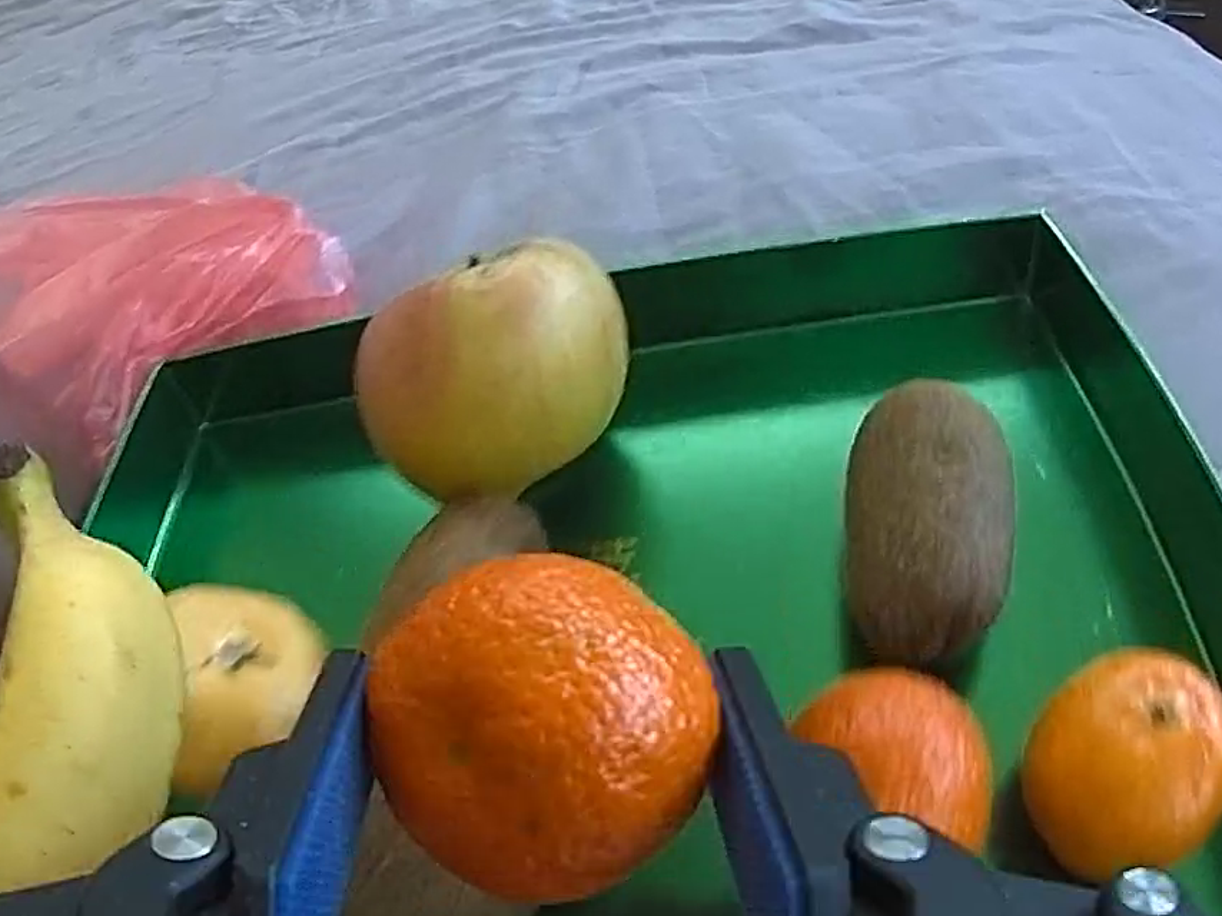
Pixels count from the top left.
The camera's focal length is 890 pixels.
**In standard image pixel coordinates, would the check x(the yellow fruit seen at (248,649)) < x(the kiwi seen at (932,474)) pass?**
yes

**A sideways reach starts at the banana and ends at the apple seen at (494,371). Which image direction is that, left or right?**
right

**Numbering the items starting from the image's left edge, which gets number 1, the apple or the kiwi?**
the apple

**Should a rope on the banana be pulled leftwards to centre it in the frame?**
no

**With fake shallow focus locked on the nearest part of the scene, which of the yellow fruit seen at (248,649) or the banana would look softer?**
the yellow fruit

